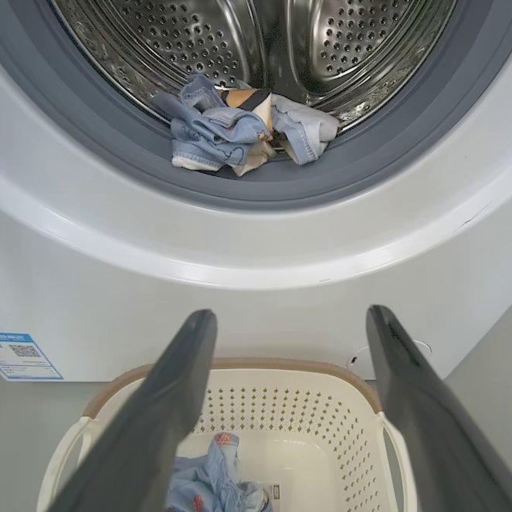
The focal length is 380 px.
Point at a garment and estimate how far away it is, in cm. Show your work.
Position in the image: (305, 126)
Edge pixels: (289, 154), (307, 106)
Size in pixels = sqrt((307 - 289)^2 + (154 - 106)^2) = 51 px
True size ≈ 4.1 cm
Distance from the camera = focal length * true size / size in pixels = 380 * 4.1 / 51 = 30.5 cm
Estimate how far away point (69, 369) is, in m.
0.42
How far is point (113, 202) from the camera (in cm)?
28.3
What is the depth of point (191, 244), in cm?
32.1
